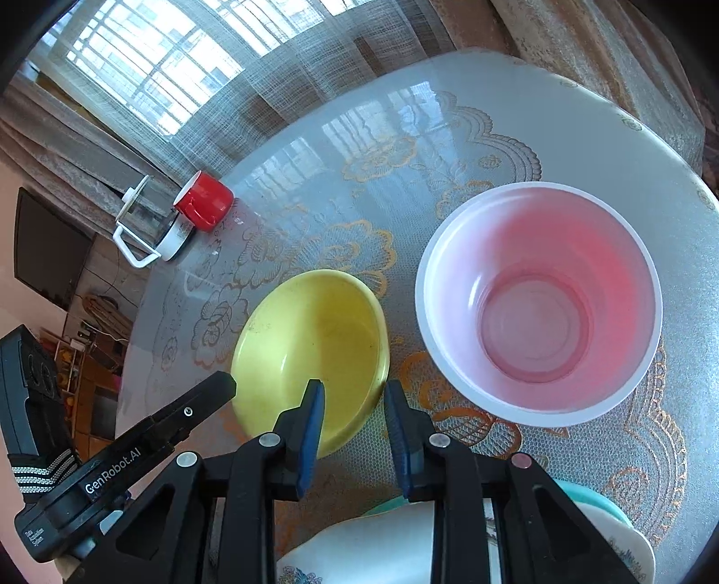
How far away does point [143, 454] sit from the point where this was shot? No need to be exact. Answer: The depth is 8 centimetres.
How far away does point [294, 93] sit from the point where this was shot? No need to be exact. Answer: The depth is 62 centimetres.
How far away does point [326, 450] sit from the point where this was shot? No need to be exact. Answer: The depth is 13 centimetres.
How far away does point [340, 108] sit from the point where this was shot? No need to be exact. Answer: The depth is 41 centimetres.
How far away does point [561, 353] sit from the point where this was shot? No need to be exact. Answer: The depth is 12 centimetres.
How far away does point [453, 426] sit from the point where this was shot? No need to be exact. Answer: The depth is 13 centimetres.
